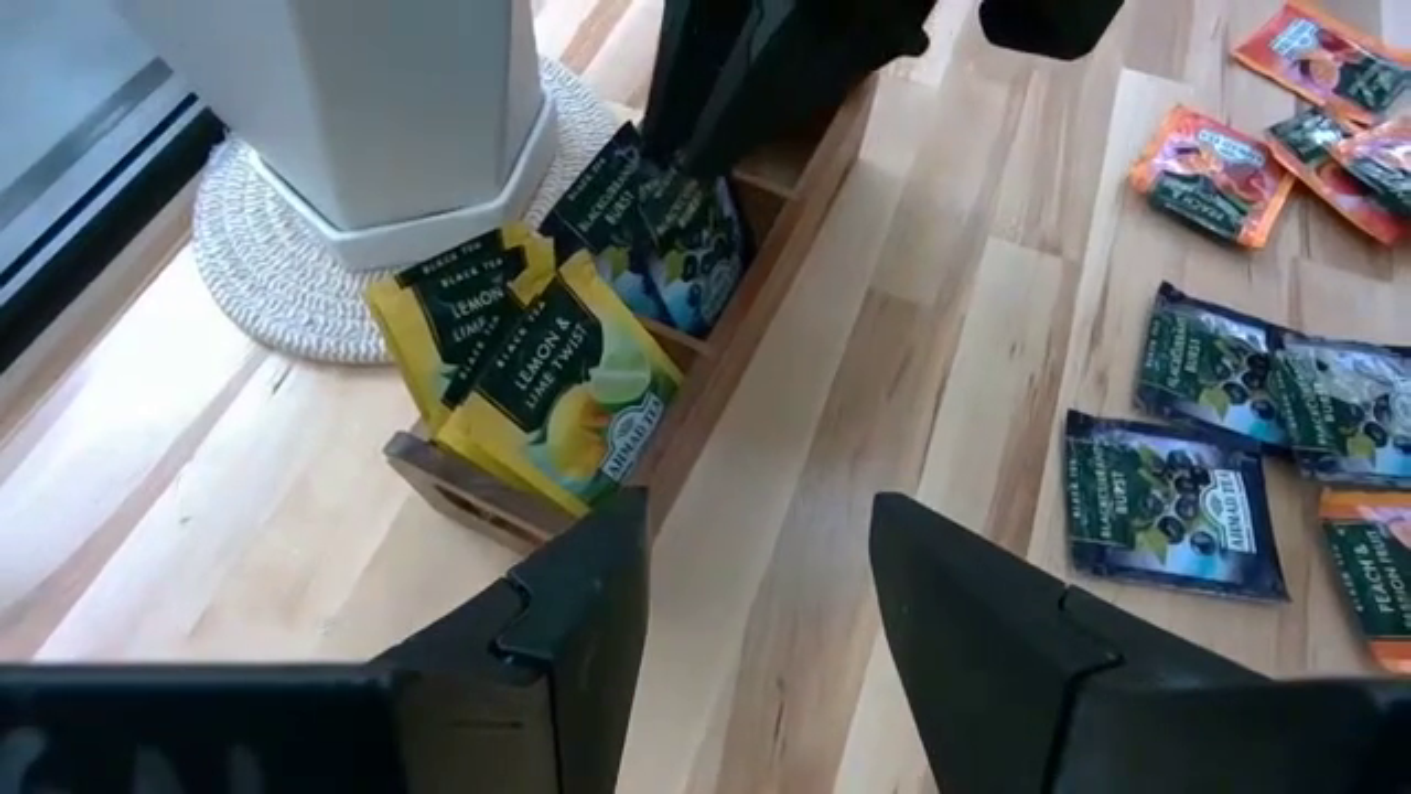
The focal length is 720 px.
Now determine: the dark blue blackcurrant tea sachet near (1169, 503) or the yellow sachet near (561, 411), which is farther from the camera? The dark blue blackcurrant tea sachet.
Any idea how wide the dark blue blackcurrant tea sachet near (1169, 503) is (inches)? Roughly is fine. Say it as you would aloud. Three inches.
